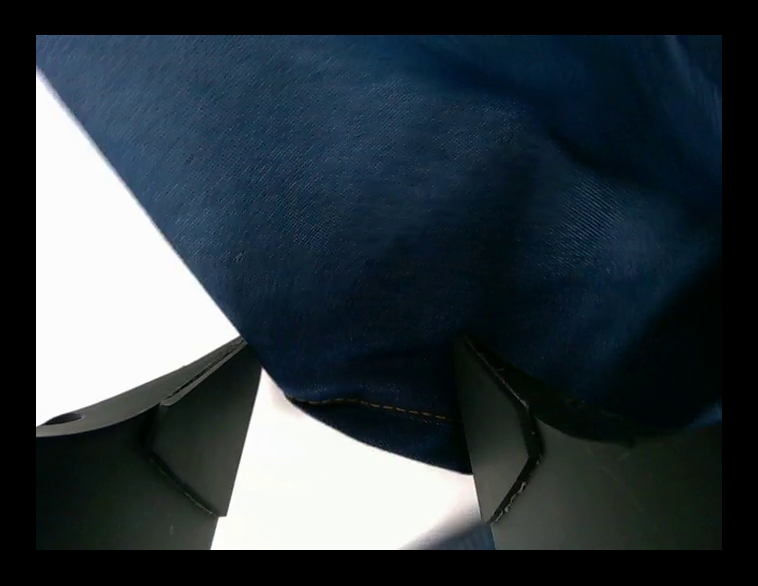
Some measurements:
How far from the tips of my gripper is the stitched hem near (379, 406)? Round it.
2 cm
